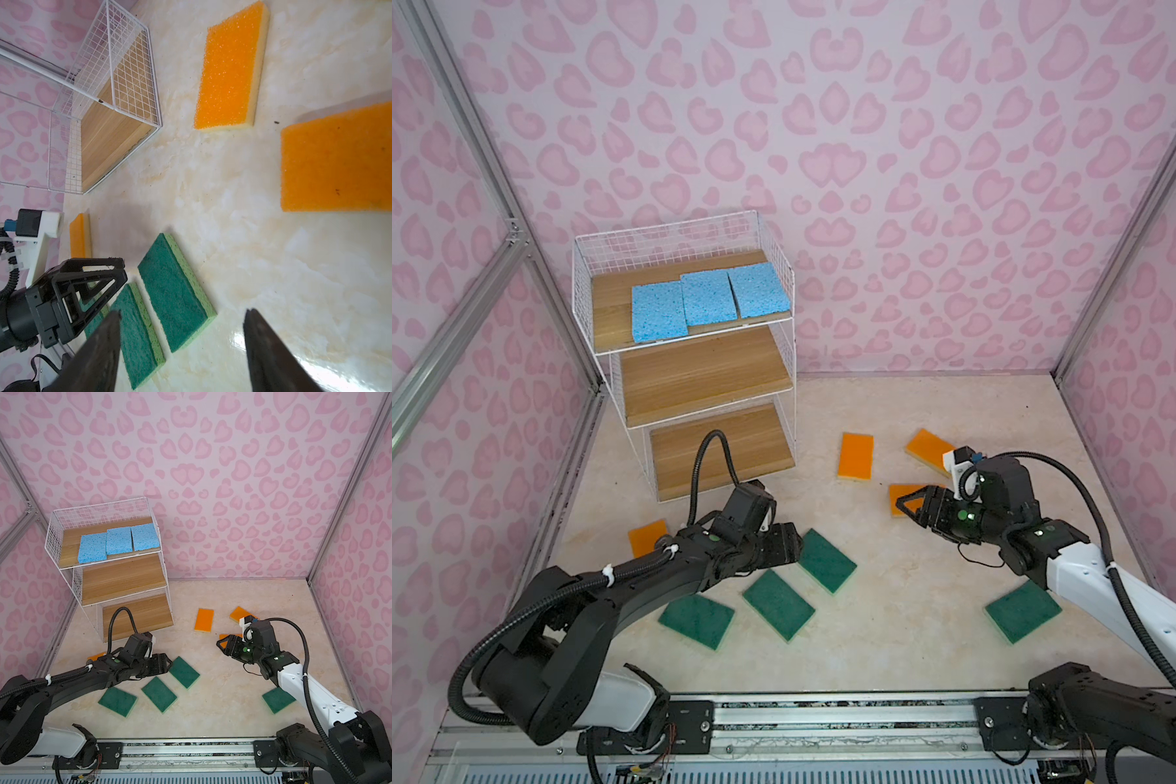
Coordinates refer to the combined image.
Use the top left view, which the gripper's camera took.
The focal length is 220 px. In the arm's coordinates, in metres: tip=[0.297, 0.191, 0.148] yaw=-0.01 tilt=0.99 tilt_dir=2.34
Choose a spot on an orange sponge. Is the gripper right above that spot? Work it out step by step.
Orange sponge: pixel (389, 152)
Going straight down, the gripper lands at: (297, 279)
Gap right in the picture ≈ 0.069 m
Gap up in the picture ≈ 0.083 m
Picture right, in the arm's axes = (cos(yaw), sin(yaw)) = (cos(-0.01), sin(-0.01)) = (1.000, -0.010)
Picture up, in the arm's axes = (-sin(yaw), cos(yaw)) = (0.010, 1.000)
Move = gap right × picture right + gap up × picture up = 0.069 × (1.000, -0.010) + 0.083 × (0.010, 1.000) = (0.070, 0.082) m
New position = tip + move = (0.297, 0.191) + (0.070, 0.082) = (0.367, 0.273) m
Distance to move = √(0.070² + 0.082²) = 0.108 m
Lined up (within 0.02 m)? 0.108 ≥ 0.02, so no
